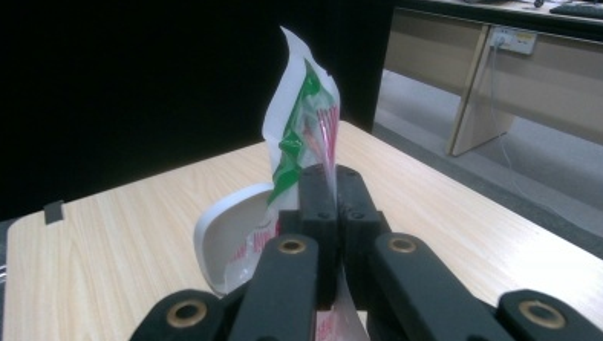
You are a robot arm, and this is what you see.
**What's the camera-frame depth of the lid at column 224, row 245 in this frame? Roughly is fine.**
22 centimetres

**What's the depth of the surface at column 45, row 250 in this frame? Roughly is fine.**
40 centimetres

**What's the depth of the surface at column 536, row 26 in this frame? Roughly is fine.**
115 centimetres

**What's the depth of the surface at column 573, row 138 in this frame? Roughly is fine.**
204 centimetres

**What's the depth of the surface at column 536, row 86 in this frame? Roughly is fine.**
142 centimetres

